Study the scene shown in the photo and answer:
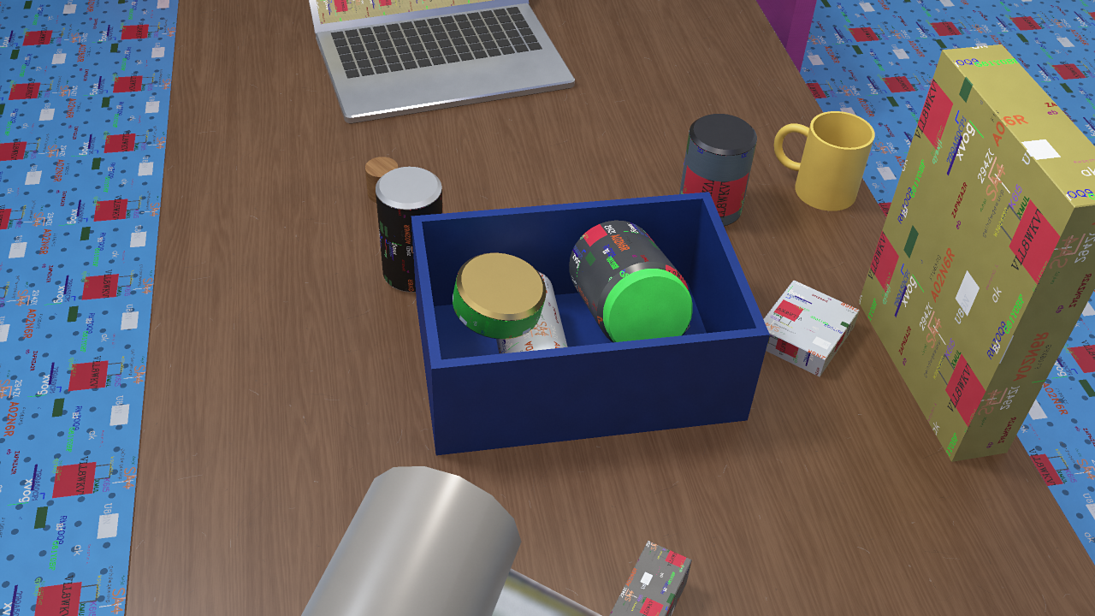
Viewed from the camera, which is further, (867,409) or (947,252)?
(867,409)

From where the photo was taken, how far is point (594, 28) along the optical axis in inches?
61.76

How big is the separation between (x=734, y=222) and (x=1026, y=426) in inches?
46.00

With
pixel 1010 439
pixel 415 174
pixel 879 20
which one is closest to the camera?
pixel 1010 439

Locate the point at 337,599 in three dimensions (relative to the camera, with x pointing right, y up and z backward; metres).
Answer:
(-0.088, -0.122, -0.472)

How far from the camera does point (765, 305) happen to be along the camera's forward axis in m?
1.19

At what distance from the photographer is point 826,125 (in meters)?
1.30

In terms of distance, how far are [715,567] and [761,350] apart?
0.20m

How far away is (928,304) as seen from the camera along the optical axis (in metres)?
1.06

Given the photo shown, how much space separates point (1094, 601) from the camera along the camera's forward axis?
0.96 metres

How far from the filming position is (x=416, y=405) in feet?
3.54

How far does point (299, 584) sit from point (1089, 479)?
1.66m

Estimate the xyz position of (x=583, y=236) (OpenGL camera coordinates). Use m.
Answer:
(0.036, 0.070, -1.103)

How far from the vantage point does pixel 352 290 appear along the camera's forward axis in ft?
3.89

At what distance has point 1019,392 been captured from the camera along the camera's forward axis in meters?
0.99

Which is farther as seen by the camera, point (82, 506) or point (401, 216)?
point (82, 506)

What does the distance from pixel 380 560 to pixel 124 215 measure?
2.21 meters
